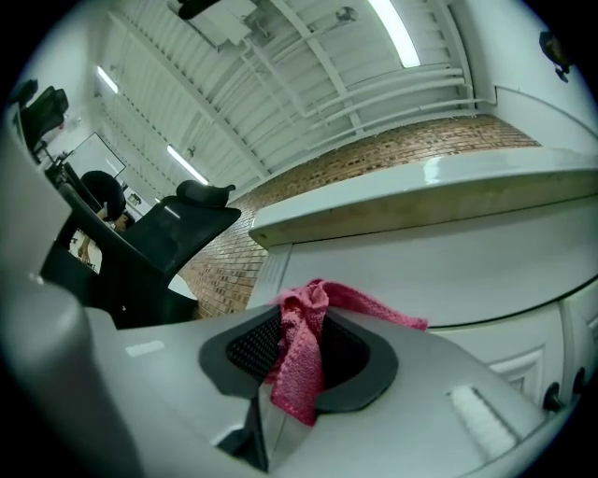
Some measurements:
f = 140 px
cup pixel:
not found
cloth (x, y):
(301,351)
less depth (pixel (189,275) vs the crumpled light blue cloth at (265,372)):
no crumpled light blue cloth in view
